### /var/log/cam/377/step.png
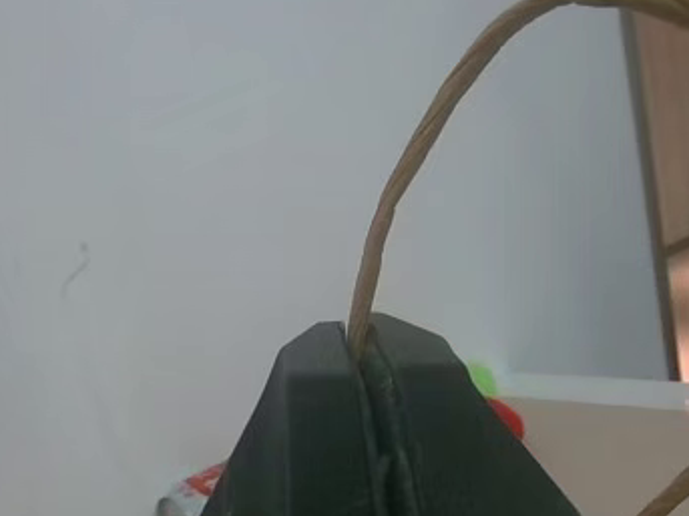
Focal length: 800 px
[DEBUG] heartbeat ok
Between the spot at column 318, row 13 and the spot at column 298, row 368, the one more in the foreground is the spot at column 298, row 368.
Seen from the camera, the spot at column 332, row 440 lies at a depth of 7 cm.
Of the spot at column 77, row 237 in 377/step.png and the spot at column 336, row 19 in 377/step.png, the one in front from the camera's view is the spot at column 77, row 237 in 377/step.png.
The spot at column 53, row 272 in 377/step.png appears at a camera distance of 63 cm.
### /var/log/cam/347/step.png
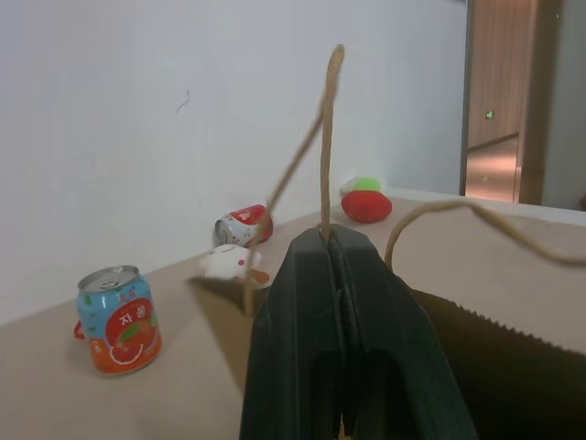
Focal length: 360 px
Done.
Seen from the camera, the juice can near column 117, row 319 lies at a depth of 32 cm.
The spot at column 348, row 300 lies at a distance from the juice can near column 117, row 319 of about 31 cm.
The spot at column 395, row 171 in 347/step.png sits 95 cm from the camera.
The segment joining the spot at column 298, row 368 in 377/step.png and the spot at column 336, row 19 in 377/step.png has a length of 82 cm.
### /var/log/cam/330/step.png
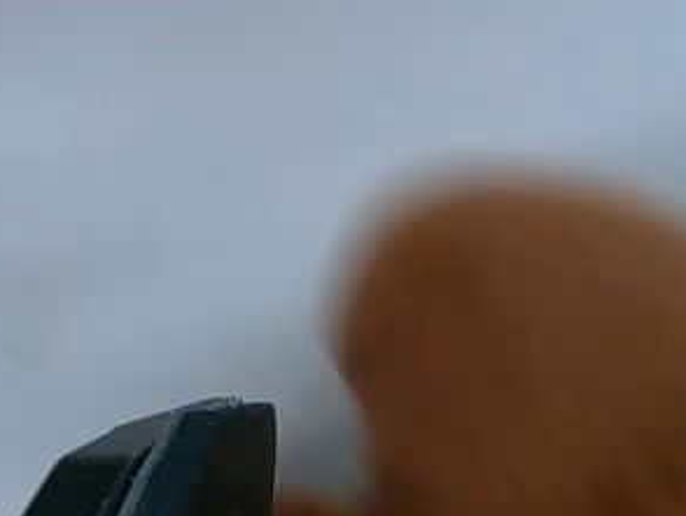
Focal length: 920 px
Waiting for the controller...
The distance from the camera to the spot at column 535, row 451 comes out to 10 cm.
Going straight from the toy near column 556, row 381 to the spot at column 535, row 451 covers 1 cm.
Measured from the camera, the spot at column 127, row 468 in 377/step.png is 64 cm away.
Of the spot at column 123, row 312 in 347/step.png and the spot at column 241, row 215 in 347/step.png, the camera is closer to the spot at column 123, row 312 in 347/step.png.
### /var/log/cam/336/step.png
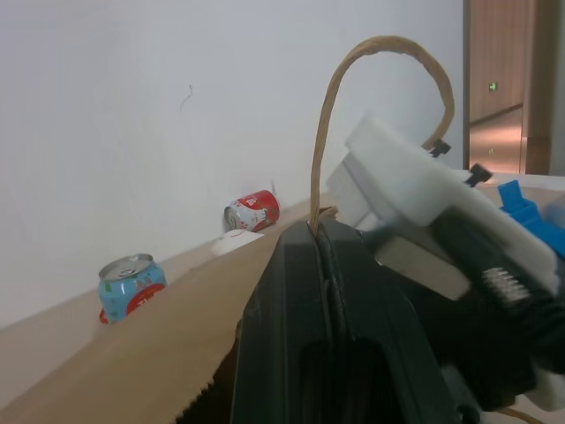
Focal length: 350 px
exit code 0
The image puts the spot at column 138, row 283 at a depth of 34 cm.
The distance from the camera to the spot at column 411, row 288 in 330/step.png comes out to 12 cm.
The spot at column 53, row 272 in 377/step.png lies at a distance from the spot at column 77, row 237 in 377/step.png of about 4 cm.
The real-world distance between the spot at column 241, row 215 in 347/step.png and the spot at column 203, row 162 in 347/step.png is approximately 11 cm.
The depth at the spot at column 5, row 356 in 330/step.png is 15 cm.
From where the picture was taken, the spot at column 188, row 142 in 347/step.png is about 60 cm away.
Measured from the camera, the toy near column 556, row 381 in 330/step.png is 11 cm away.
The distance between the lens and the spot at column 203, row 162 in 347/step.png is 62 cm.
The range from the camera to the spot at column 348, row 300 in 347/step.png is 6 cm.
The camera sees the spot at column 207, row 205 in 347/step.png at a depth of 64 cm.
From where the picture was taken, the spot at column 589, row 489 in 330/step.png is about 10 cm away.
